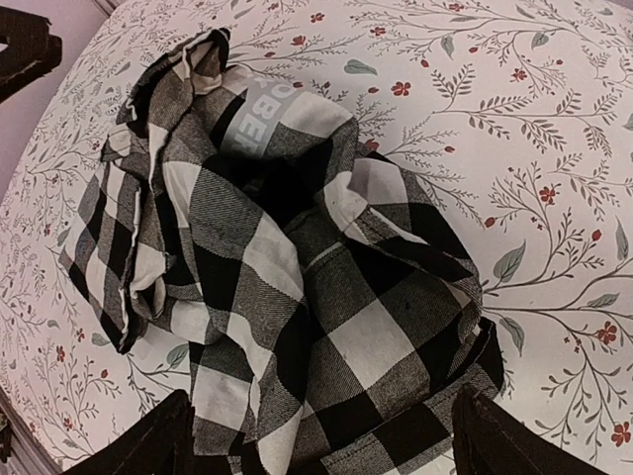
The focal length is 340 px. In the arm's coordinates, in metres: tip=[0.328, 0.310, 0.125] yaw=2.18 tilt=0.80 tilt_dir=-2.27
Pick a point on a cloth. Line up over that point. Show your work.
Cloth: pixel (240, 227)
Going straight down, the gripper lands at: (365, 377)
Error right in the image ≈ -0.049 m
Error up in the image ≈ 0.076 m
Image right, in the arm's axes = (cos(yaw), sin(yaw)) = (cos(2.18), sin(2.18)) = (-0.572, 0.820)
Image up, in the arm's axes = (-sin(yaw), cos(yaw)) = (-0.820, -0.572)
Move = error right · image right + error up · image up = -0.049 · (-0.572, 0.820) + 0.076 · (-0.820, -0.572) = (-0.034, -0.084) m
Goal = tip + move = (0.328, 0.310) + (-0.034, -0.084) = (0.294, 0.226) m
Length of the move = √((-0.034)² + (-0.084)²) = 0.091 m
Lined up before the move (within 0.02 m)? 0.091 ≥ 0.02, so no
